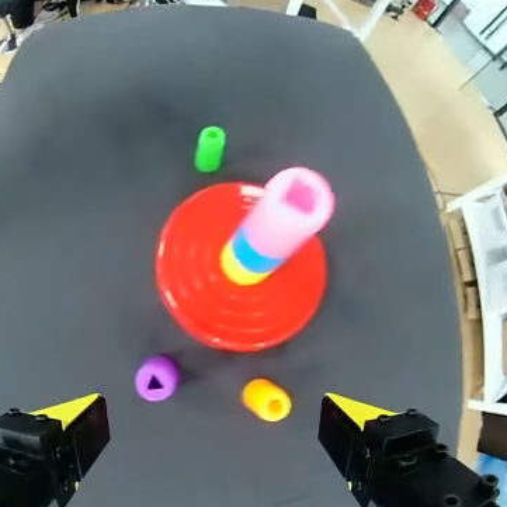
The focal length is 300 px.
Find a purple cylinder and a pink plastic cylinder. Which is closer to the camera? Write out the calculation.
Purple cylinder: pixel (159, 374), depth ≈ 22.8 cm
Pink plastic cylinder: pixel (280, 233), depth ≈ 15.6 cm
Depths: 15.6 < 22.8
Answer: pink plastic cylinder
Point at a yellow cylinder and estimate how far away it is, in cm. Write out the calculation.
Pixel: (264, 399)
Edge pixels: (254, 414), (278, 386)
Size in pixels = √((278 - 254)² + (414 - 386)²) = 37 px
Actual size ≈ 3.2 cm
Distance = focal length · actual size / size in pixels = 300 · 3.2 / 37 = 25.9 cm
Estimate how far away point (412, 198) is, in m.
0.35
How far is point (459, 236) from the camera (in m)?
1.14
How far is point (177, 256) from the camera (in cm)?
27.3
